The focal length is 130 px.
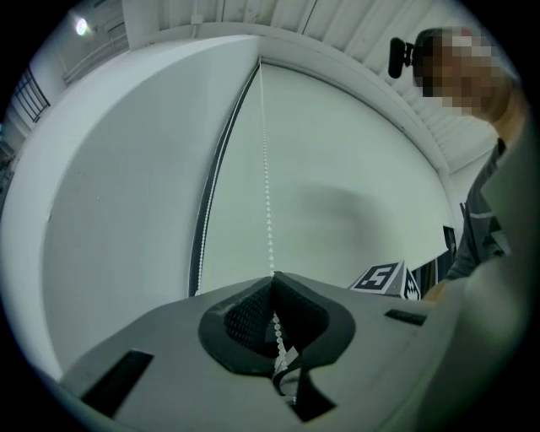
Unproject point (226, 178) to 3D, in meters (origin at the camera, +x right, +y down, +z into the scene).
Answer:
(-0.090, -0.074, 0.248)

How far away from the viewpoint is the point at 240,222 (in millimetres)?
226

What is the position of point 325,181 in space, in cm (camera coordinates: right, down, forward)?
(13.9, -8.2, 30.1)

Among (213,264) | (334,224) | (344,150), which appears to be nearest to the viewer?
(213,264)

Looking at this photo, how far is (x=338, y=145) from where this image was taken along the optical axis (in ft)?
1.218

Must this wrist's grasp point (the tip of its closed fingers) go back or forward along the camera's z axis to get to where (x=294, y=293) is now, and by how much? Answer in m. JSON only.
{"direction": "back", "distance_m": 0.035}

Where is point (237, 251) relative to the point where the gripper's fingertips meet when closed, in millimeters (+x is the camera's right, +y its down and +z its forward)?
(-64, 9, 97)

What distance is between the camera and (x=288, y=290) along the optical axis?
0.081m

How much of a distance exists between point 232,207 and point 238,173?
80 mm

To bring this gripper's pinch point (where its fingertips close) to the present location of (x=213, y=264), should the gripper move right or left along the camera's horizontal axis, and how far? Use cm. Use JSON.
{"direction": "left", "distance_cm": 9.7}

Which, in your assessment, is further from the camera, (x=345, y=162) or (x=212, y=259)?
(x=345, y=162)

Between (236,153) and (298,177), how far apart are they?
155 millimetres

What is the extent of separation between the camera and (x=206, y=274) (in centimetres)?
17.5

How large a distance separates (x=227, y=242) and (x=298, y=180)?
0.201 meters

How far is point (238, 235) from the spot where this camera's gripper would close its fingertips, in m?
0.126

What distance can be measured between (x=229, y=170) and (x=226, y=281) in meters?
0.215

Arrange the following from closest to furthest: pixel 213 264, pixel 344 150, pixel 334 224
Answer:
pixel 213 264, pixel 334 224, pixel 344 150

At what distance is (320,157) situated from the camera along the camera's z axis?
0.327 meters

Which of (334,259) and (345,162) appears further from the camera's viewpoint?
(345,162)

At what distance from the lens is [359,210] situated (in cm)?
29.8

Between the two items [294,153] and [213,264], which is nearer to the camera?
[213,264]

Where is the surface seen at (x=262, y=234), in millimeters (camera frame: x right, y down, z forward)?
(-14, 38, 229)

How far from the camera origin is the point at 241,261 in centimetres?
20.3

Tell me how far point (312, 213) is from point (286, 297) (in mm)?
206

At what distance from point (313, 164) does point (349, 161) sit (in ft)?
0.510

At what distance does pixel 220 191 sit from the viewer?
0.775 ft

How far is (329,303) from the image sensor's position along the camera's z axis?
0.058 meters
